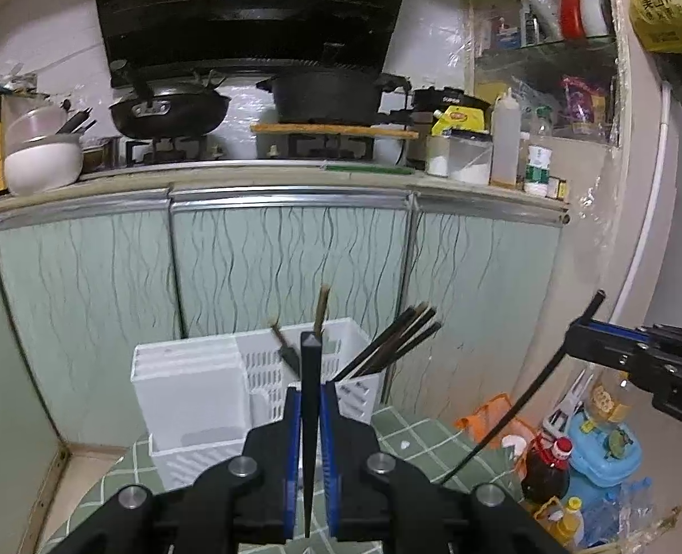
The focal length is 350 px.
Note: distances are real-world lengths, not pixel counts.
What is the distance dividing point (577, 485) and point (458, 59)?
1406mm

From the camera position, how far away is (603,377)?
72.2 cm

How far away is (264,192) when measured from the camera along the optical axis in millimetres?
600

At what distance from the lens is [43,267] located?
20.96 inches

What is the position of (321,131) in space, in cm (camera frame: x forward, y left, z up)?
(75.4, 3.9, 33.1)

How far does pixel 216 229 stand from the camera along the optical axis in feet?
1.98

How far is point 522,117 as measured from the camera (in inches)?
31.46

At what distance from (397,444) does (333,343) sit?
188 mm

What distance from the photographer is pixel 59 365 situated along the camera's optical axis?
0.61 meters

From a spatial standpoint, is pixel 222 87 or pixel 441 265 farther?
pixel 222 87

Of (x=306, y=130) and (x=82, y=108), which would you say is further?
(x=82, y=108)

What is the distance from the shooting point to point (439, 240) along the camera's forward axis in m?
0.69

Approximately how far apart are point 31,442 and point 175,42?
3.955ft

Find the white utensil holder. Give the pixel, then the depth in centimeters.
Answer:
[244,391], 29.5 centimeters

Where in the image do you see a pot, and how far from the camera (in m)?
(329, 97), 0.767 m

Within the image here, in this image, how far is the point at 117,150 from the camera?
0.87m

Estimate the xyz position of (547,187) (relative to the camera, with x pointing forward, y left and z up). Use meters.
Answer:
(0.759, -0.521, 0.235)

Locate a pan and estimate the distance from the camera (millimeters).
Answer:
(170, 111), 661 millimeters

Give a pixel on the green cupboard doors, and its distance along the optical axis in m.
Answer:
[283,265], 0.657 m

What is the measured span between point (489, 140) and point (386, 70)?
0.59 metres

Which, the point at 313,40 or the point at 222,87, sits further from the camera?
the point at 222,87
